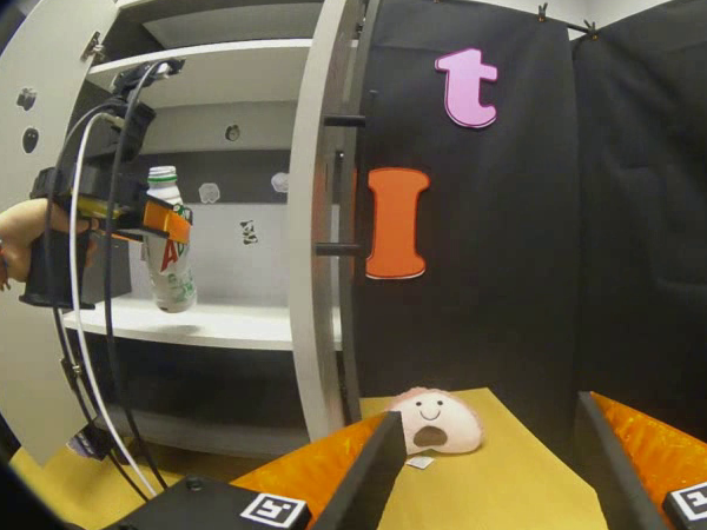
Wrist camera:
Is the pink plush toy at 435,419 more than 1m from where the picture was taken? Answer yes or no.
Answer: No
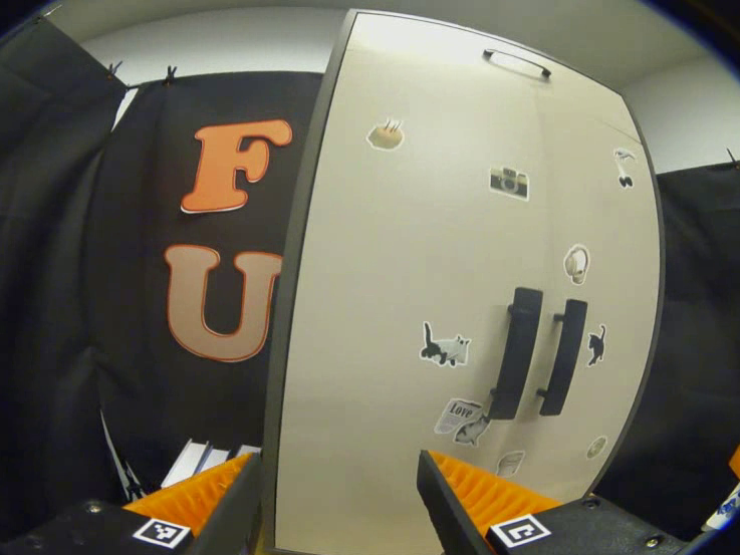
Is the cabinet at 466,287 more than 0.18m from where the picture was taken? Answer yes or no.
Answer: Yes
